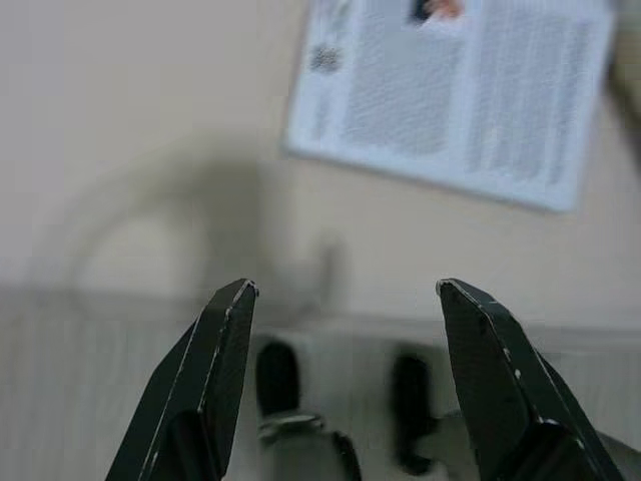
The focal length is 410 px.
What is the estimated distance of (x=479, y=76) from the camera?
0.696 ft

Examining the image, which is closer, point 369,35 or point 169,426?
point 169,426

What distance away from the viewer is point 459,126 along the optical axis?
0.213 m

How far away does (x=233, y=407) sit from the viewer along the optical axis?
85 mm

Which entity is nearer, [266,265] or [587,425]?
[587,425]

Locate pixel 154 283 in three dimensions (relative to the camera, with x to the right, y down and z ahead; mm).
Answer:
(-86, 23, 210)

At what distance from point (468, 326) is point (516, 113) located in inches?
6.56

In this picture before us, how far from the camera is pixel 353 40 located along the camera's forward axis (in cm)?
20.7

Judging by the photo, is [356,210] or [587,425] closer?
[587,425]

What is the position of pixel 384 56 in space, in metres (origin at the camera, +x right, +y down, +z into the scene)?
(0.032, -0.093, 0.208)

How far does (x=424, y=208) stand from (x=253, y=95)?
0.106 meters

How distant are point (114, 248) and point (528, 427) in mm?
195

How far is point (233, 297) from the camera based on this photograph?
0.091 meters

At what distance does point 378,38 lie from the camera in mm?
207

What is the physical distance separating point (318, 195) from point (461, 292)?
0.127 meters

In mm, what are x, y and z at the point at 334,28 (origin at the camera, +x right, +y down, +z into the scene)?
(6, -106, 206)

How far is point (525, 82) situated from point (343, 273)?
14.0cm

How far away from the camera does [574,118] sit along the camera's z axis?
8.63 inches

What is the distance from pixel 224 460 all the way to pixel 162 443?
0.065ft

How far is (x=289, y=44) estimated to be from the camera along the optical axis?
0.673 feet

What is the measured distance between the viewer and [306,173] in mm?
212
